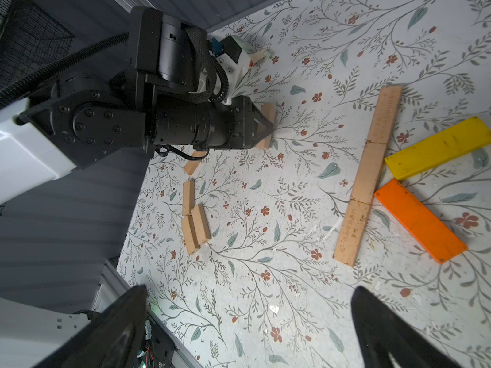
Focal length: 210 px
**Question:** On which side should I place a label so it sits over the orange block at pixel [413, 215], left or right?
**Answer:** right

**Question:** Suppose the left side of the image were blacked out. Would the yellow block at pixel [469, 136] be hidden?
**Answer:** no

